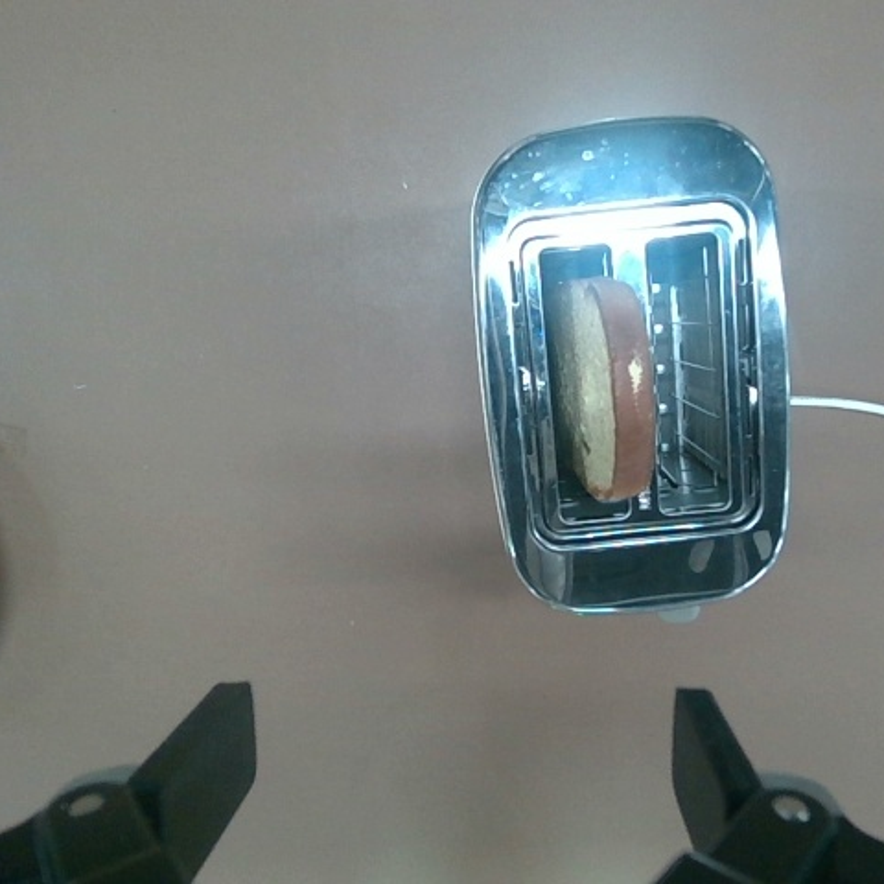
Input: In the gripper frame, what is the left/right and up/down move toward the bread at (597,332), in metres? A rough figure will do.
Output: Right by 0.05 metres, up by 0.09 metres
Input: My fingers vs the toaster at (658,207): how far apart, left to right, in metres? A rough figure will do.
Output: Right by 0.08 metres
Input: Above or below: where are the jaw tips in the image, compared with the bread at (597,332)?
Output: Below
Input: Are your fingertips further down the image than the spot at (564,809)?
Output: No
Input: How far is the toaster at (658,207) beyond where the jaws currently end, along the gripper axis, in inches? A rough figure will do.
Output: 8 inches
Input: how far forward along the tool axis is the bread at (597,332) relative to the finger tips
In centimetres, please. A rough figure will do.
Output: 16 centimetres
